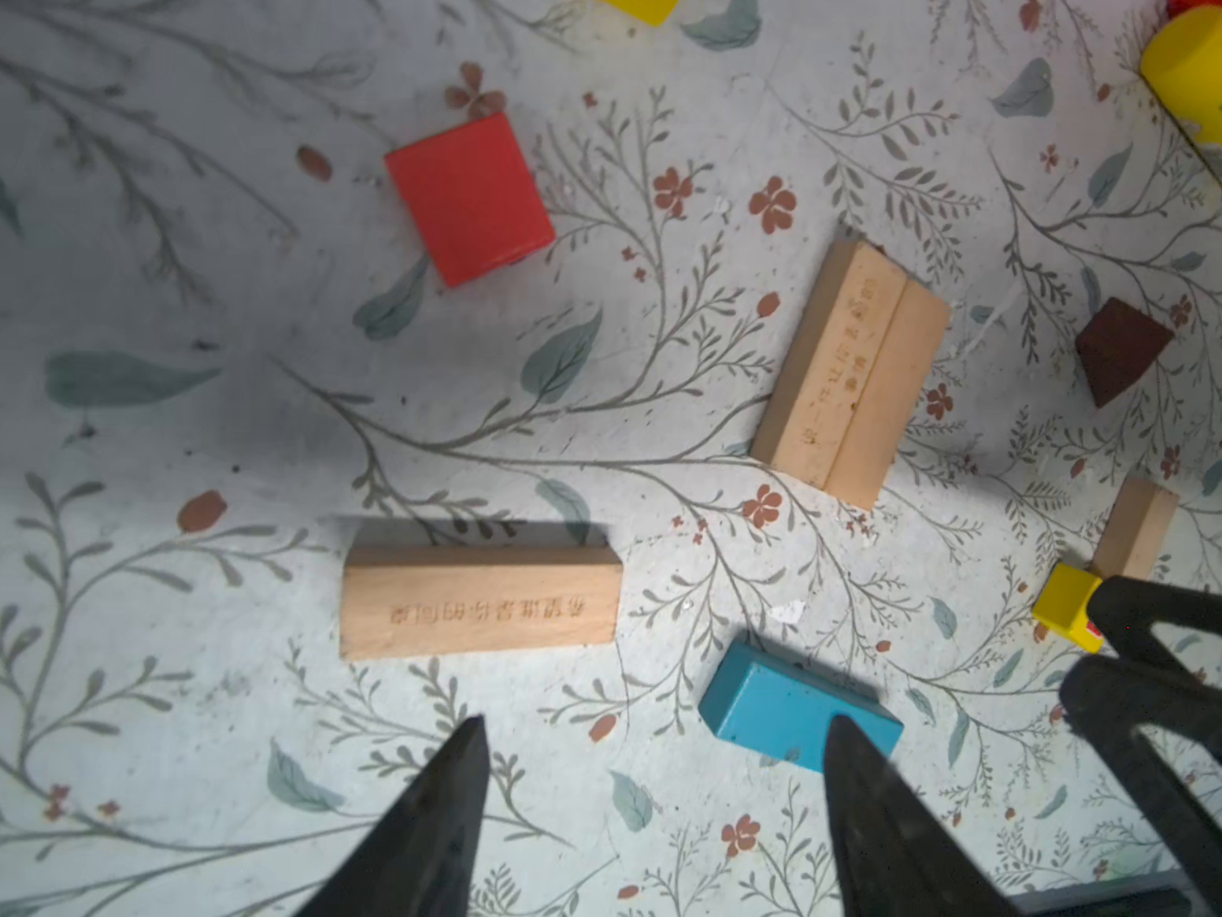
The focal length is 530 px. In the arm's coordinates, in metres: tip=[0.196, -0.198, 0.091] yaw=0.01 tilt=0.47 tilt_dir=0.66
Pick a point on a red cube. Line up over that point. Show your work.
Red cube: at (462, 176)
Spot straight below the gripper: (561, 586)
Gap right in the picture ~ -0.021 m
Gap up in the picture ~ 0.102 m
Picture right, in the arm's axes = (cos(yaw), sin(yaw)) = (cos(0.01), sin(0.01)) = (1.000, 0.010)
Picture up, in the arm's axes = (-sin(yaw), cos(yaw)) = (-0.010, 1.000)
Move = gap right * picture right + gap up * picture up = -0.021 * (1.000, 0.010) + 0.102 * (-0.010, 1.000) = (-0.022, 0.102) m
Target = tip + move = (0.196, -0.198) + (-0.022, 0.102) = (0.174, -0.096) m
Distance to move = sqrt((-0.022)**2 + 0.102**2) = 0.104 m
Lined up before moving (within 0.02 m)? 0.104 >= 0.02, so no
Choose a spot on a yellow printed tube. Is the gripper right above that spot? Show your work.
Yellow printed tube: at (1202, 75)
Spot straight below the gripper: (561, 586)
Gap right in the picture ~ 0.258 m
Gap up in the picture ~ 0.162 m
Picture right, in the arm's axes = (cos(yaw), sin(yaw)) = (cos(0.01), sin(0.01)) = (1.000, 0.010)
Picture up, in the arm's axes = (-sin(yaw), cos(yaw)) = (-0.010, 1.000)
Move = gap right * picture right + gap up * picture up = 0.258 * (1.000, 0.010) + 0.162 * (-0.010, 1.000) = (0.256, 0.165) m
Target = tip + move = (0.196, -0.198) + (0.256, 0.165) = (0.452, -0.033) m
Distance to move = sqrt(0.256**2 + 0.165**2) = 0.305 m
Lined up (within 0.02 m)? 0.305 >= 0.02, so no
